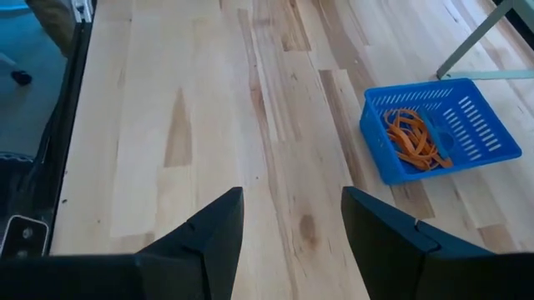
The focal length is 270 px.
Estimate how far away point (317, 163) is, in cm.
32.6
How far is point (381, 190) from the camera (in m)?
0.319
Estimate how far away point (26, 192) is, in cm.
24.4
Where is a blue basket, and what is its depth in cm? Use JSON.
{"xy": [479, 142], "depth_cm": 33.2}
